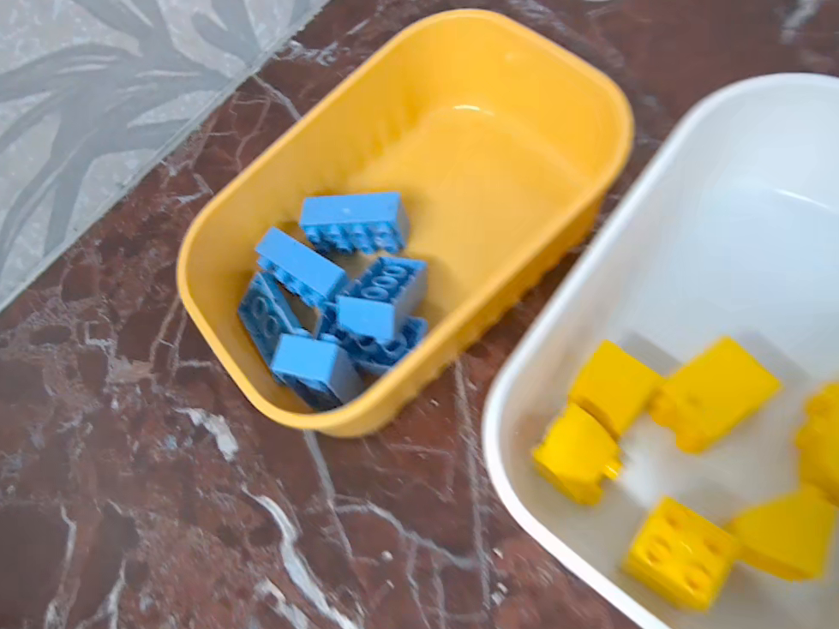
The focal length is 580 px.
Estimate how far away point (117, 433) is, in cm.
39.1
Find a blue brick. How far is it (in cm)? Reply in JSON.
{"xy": [383, 297], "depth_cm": 30.9}
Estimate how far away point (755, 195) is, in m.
0.319
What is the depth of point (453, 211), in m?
0.374
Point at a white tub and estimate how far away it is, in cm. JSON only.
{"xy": [834, 223], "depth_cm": 30.2}
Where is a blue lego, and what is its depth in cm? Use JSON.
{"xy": [360, 223], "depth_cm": 35.5}
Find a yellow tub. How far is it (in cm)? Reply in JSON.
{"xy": [474, 119], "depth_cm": 39.4}
